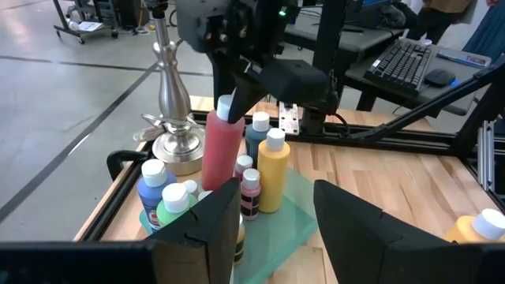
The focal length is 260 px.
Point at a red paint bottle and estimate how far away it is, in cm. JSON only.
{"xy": [222, 150], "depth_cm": 34.6}
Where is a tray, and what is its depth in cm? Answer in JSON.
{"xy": [304, 208], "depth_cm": 48.0}
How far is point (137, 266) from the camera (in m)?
0.04
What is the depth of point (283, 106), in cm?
72.2
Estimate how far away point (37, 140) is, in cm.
185.0
